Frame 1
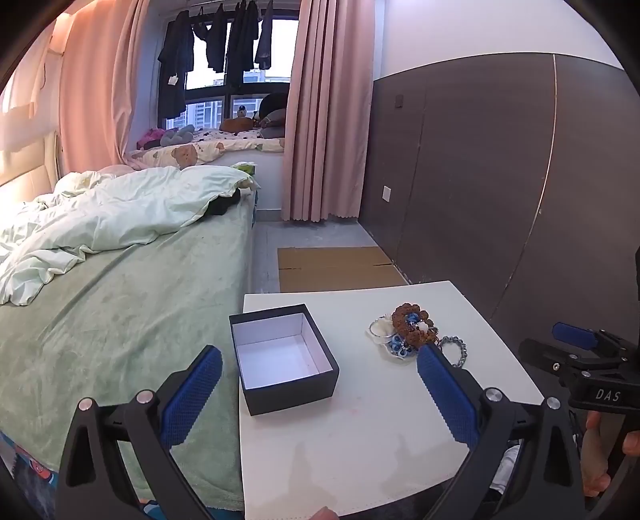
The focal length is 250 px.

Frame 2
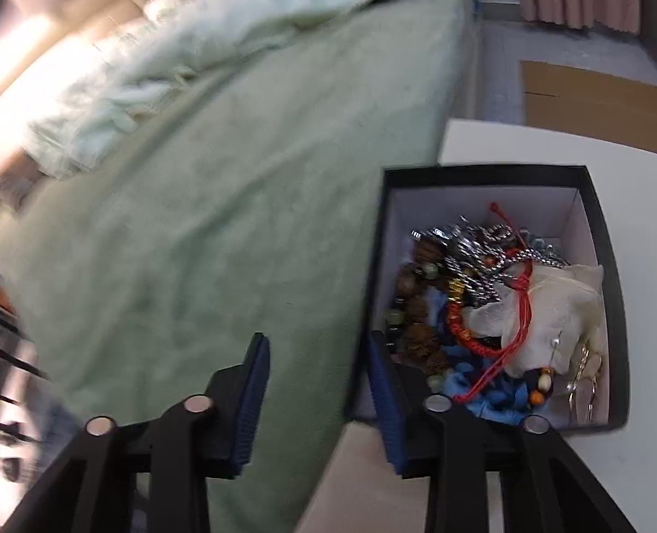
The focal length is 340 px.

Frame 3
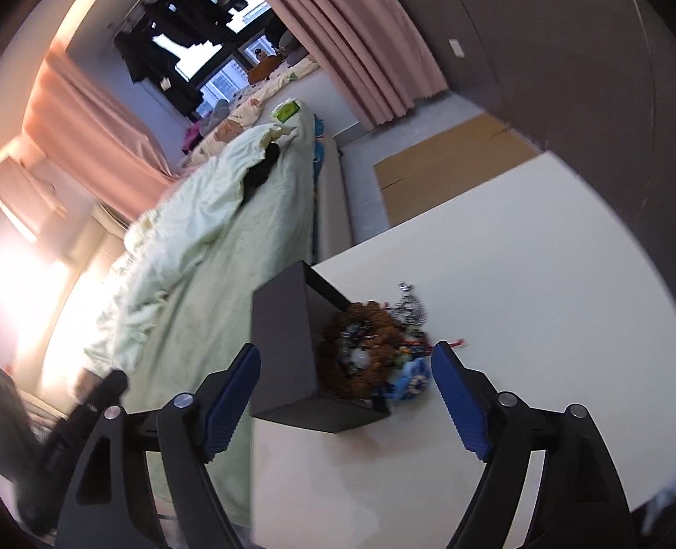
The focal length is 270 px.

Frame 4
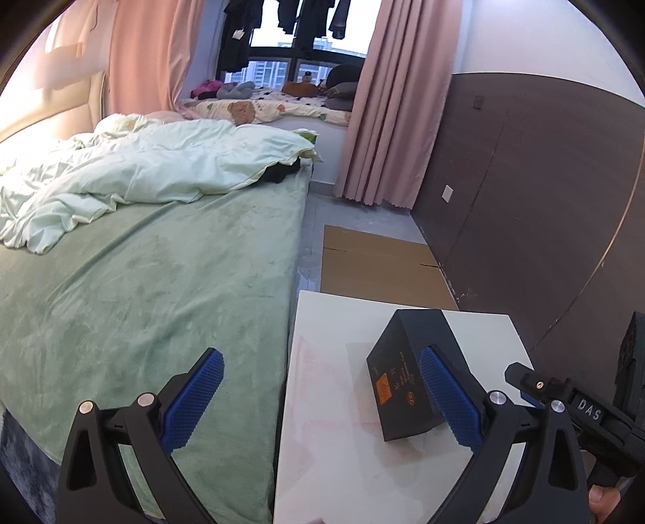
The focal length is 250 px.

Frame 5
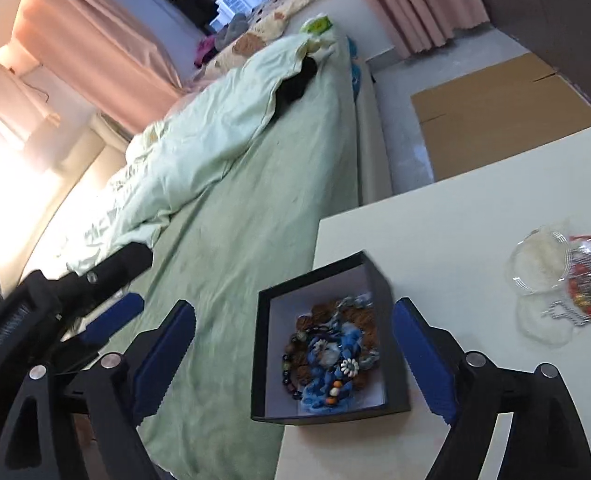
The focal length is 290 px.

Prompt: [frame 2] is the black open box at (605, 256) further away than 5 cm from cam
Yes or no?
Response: Yes

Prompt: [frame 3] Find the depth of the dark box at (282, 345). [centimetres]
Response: 18

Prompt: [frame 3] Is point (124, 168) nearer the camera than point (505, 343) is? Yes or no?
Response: No

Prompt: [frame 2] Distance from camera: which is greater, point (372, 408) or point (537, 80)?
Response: point (537, 80)

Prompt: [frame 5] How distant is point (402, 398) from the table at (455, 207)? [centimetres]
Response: 18

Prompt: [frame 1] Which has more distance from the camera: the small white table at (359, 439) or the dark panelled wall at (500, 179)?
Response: dark panelled wall

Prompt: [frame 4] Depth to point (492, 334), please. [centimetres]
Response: 38

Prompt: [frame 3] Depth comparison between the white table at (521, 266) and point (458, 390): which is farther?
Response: white table at (521, 266)

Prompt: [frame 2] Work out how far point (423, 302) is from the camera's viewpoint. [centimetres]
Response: 16

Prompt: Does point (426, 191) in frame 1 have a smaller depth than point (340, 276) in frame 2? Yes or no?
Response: No

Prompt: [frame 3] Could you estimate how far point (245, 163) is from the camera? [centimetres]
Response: 74

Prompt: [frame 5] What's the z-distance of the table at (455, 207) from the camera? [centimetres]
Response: 25

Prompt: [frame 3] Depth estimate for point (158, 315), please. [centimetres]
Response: 75

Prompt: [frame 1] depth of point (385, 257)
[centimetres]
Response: 155

